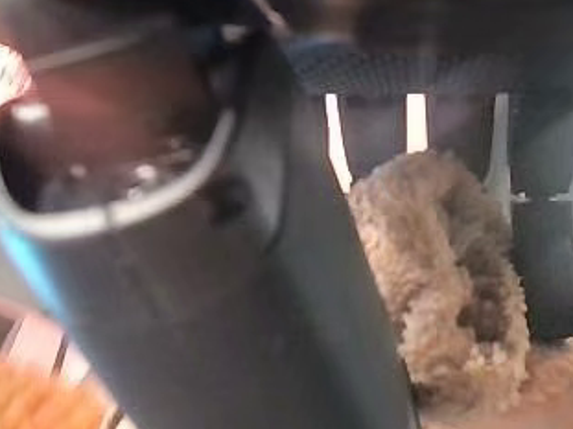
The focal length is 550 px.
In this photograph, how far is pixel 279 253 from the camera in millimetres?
60

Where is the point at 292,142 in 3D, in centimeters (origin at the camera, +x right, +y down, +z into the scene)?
(0.1, -0.8, 6.2)

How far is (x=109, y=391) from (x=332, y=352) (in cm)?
2.6

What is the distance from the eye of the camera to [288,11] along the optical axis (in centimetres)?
5.9

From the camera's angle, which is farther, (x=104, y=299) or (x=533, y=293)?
(x=533, y=293)

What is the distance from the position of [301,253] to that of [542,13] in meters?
0.035

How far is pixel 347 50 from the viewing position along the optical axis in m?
0.069

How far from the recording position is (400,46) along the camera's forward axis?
6.4cm

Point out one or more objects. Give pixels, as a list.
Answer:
- cloth (463, 324)

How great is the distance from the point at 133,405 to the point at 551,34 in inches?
2.53

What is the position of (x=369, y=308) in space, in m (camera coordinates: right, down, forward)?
(0.011, 0.012, 0.073)

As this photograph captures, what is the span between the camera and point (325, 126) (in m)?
0.074

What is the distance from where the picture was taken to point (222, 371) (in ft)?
0.215

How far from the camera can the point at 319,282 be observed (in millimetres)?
64

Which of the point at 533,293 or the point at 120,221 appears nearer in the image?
the point at 120,221

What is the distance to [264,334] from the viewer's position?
0.064m

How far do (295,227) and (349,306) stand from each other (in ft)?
0.047
